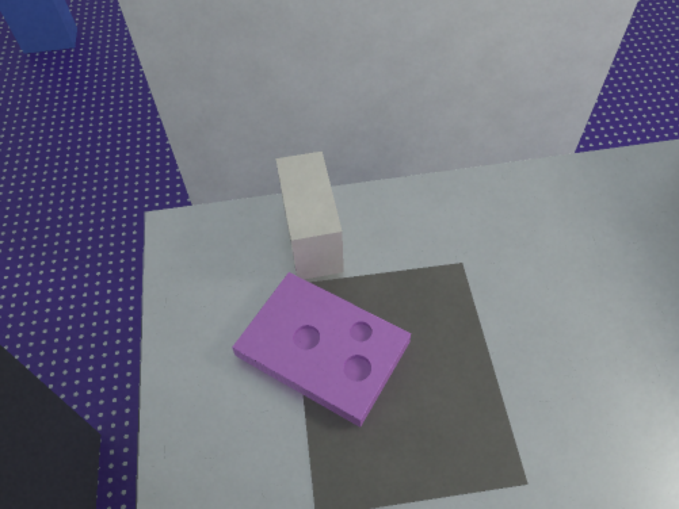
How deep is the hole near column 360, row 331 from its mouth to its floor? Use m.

0.007

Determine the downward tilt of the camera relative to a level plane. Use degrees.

56

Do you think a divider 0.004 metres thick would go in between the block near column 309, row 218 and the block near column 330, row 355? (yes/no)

Yes.

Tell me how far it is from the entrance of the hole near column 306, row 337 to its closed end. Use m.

0.007

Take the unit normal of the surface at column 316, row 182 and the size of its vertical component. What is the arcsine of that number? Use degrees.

90

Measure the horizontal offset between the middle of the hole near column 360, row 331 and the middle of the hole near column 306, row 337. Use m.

0.057

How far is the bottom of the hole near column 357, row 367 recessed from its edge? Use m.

0.008

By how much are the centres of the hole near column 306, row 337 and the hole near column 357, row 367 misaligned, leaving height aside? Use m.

0.063

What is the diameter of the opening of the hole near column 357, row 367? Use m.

0.029

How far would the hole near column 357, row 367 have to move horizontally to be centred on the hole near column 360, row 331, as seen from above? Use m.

0.041

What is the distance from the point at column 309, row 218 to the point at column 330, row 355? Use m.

0.146

